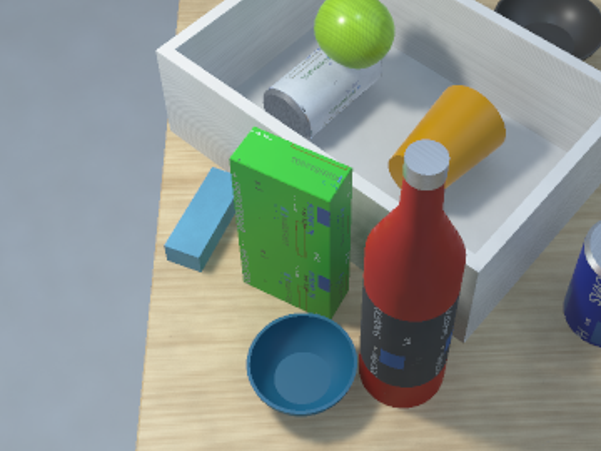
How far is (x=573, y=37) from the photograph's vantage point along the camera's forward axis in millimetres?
1146

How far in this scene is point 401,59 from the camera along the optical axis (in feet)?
3.720

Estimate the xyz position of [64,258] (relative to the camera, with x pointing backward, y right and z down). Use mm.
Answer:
(-2036, -452, 60)

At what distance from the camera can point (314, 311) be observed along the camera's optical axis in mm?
950

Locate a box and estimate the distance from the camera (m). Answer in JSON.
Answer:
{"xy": [292, 221], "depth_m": 0.848}

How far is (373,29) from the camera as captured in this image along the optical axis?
979 mm

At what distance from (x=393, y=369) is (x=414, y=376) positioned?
0.020 metres

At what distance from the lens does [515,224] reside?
34.00 inches

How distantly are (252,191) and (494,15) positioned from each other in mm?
336

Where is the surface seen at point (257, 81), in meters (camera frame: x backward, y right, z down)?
(-1.119, -0.046, -0.157)

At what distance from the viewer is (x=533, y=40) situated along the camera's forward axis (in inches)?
38.80

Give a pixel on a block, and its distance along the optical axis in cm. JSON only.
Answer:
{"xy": [202, 222], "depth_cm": 98.7}

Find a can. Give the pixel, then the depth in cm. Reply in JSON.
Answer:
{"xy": [316, 92], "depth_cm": 102.7}

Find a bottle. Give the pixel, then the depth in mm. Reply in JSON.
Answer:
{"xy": [411, 286], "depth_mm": 746}

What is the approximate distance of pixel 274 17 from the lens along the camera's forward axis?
42.90 inches

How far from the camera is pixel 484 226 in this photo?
100.4 cm
